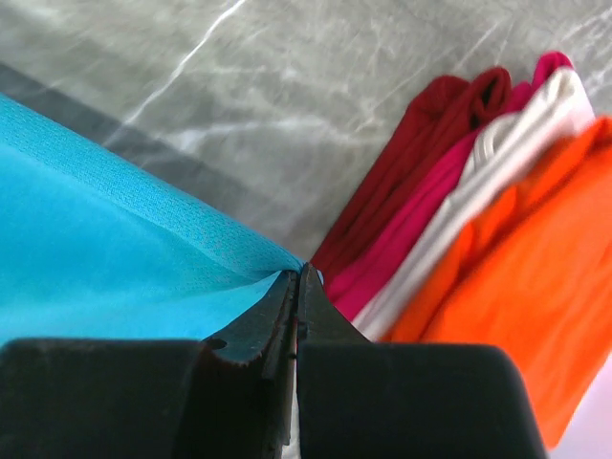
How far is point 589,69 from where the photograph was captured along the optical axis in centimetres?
29.1

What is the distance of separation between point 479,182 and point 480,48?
9.9cm

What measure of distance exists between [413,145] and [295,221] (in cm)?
9.0

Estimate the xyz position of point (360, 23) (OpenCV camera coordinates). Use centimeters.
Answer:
(2.6, -11.4, 20.9)

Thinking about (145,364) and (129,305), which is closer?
(145,364)

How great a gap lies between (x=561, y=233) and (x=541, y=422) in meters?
0.17

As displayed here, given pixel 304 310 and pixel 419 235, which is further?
pixel 419 235

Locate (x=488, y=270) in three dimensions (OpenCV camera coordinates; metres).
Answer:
(0.092, 0.022, 0.196)

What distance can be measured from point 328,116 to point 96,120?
0.12m

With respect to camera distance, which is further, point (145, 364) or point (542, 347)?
point (542, 347)

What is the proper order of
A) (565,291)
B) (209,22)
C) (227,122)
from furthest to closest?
(565,291) > (227,122) > (209,22)

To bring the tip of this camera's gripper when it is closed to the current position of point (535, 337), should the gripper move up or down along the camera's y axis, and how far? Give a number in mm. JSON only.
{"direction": "down", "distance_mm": 52}

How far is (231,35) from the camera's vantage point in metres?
0.19

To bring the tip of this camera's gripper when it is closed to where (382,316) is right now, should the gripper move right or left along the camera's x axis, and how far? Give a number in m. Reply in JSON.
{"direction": "right", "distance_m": 0.048}

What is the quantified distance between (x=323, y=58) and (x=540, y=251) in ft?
0.52

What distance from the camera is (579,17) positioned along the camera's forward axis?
0.27 m

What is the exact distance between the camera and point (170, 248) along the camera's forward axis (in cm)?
17.6

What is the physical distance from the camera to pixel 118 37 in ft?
0.56

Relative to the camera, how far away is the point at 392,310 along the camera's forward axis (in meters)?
0.23

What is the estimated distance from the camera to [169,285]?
181 mm

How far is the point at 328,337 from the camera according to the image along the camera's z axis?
0.08m

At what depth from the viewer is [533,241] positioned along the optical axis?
7.67 inches

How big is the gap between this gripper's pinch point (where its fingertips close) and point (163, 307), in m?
0.08

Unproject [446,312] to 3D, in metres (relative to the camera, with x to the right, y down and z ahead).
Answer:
(0.071, 0.045, 0.201)

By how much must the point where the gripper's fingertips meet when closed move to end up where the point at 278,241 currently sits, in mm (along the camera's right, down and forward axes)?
(-18, -9, 101)

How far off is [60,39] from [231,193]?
4.21 inches

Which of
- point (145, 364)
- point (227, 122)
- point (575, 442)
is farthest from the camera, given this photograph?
point (575, 442)
